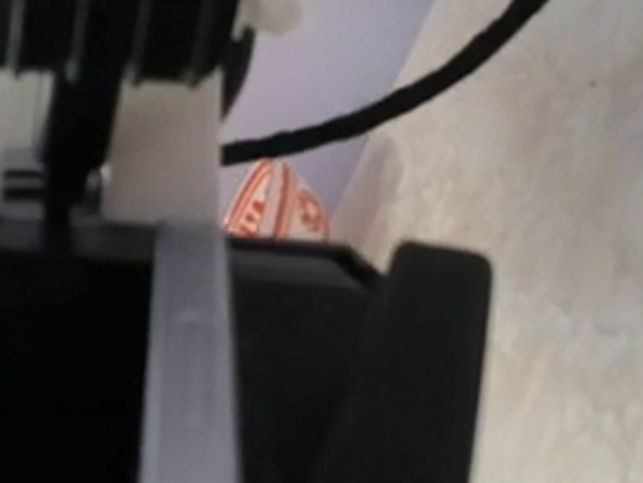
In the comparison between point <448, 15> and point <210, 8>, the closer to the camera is point <210, 8>.
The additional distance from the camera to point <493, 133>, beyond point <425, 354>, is 392 mm.
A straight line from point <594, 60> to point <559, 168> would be 41 mm long.
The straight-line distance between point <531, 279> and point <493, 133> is 105 mm.
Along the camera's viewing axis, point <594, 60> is 423 mm out.
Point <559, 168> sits 418 mm from the camera.
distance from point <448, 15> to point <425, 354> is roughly 539 mm
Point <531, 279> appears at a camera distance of 408 mm.
